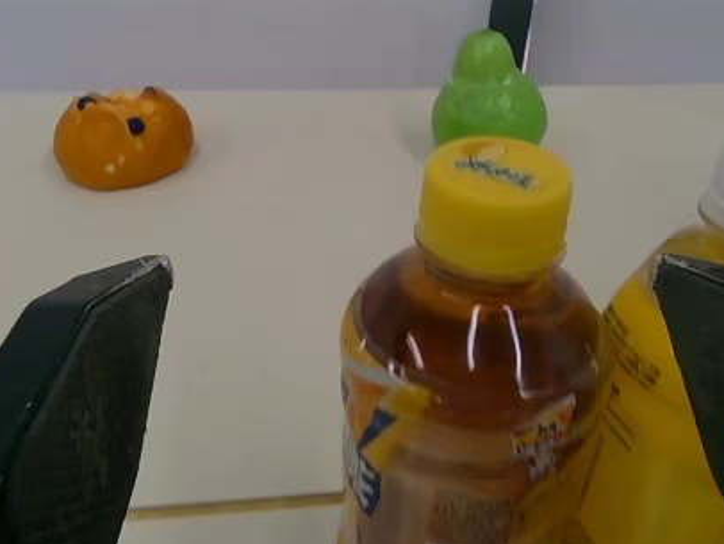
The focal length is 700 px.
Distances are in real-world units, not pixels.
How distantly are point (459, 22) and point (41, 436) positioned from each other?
0.67 meters

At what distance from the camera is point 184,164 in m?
0.45

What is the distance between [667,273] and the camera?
99 millimetres

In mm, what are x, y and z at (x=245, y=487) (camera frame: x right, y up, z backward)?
(-41, -76, -255)

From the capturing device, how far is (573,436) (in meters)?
0.15

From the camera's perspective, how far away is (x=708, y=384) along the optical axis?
0.290ft

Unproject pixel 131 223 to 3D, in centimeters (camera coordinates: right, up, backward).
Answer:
(-13.0, 2.8, -39.4)

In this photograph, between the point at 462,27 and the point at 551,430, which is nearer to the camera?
the point at 551,430

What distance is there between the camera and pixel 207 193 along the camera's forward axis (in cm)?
42.3

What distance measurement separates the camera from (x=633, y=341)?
15.9 centimetres

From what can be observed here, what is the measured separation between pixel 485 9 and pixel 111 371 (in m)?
0.67

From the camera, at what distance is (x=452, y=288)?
0.14 m

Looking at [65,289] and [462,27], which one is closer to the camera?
[65,289]

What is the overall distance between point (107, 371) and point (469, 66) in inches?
15.76

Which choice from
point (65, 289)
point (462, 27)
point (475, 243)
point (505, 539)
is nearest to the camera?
point (65, 289)

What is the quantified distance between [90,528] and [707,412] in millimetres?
72

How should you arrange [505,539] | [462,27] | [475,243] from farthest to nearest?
[462,27], [505,539], [475,243]

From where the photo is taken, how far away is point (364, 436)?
0.16 meters

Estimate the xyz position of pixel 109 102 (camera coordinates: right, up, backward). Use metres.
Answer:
(-0.154, 0.104, -0.421)

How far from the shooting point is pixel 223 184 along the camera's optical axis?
1.422 ft

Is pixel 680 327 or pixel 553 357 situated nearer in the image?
pixel 680 327

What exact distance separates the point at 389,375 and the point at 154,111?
1.090ft
